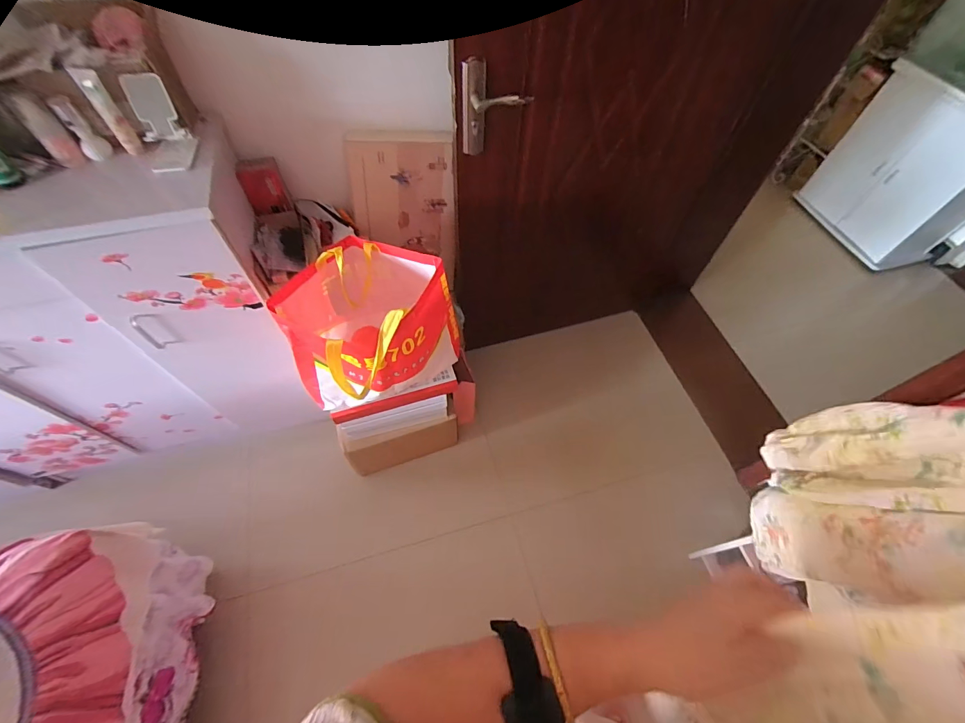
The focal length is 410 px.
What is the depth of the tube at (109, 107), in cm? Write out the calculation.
Opposite edges: (78, 67), (141, 154)
Real span ≈ 19.4 cm
Span in pixels = √((141 − 78)² + (154 − 67)²) = 107 px
Depth = focal length × real span ÷ span in pixels = 410 × 19.4 ÷ 107 = 74.3 cm
